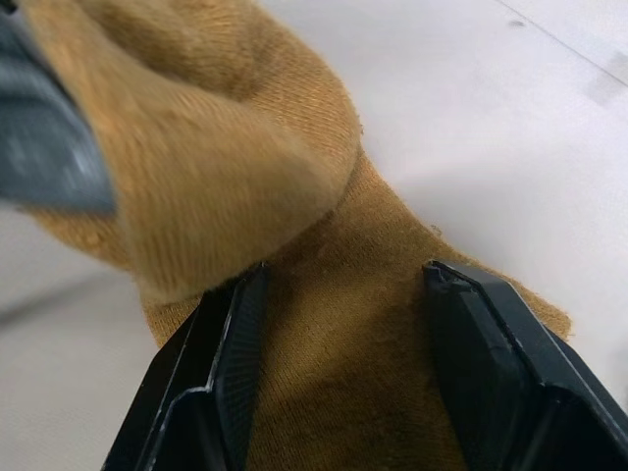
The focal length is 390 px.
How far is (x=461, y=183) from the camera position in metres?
0.131

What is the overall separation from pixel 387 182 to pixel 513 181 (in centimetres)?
5.2

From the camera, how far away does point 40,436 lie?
0.277 feet

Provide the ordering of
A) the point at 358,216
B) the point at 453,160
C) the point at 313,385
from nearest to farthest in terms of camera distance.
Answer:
the point at 313,385 < the point at 358,216 < the point at 453,160

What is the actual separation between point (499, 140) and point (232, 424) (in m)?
0.142

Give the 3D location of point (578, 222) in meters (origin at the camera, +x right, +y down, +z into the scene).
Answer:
(0.093, -0.005, 0.131)

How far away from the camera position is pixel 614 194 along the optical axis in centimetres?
14.2

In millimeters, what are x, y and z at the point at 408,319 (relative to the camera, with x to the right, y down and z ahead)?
(24, 20, 94)

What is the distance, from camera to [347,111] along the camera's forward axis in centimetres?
9.9

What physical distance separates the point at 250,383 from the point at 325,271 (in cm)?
3.6

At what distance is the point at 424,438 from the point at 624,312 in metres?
0.077

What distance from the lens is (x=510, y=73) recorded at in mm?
179

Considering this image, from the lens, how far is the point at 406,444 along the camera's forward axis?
0.264ft

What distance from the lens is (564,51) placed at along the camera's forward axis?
0.645 ft

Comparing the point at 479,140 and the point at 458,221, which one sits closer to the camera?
the point at 458,221

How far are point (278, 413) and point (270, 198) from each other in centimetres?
4.7

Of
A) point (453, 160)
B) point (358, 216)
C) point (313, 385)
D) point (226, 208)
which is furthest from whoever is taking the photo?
point (453, 160)

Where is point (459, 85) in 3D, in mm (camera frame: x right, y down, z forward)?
(66, -66, 168)

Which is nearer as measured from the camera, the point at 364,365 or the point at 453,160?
the point at 364,365

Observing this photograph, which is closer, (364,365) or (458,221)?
(364,365)

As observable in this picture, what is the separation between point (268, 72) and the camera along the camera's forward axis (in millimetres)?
87

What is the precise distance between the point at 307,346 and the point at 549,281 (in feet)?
0.250

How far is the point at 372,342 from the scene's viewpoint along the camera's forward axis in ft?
0.298
